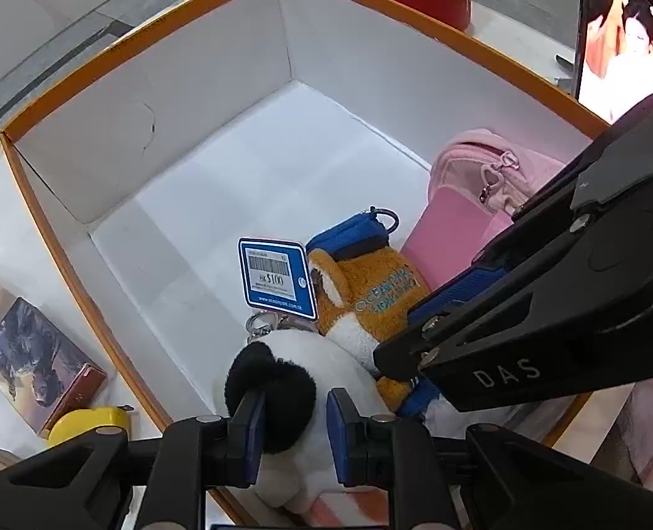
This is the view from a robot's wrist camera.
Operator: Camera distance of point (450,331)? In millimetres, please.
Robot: 124 millimetres
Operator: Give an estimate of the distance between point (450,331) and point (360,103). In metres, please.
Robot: 0.24 metres
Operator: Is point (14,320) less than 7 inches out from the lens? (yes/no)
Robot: no
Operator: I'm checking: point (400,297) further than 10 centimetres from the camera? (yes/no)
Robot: yes
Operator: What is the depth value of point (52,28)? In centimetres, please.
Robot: 121 centimetres
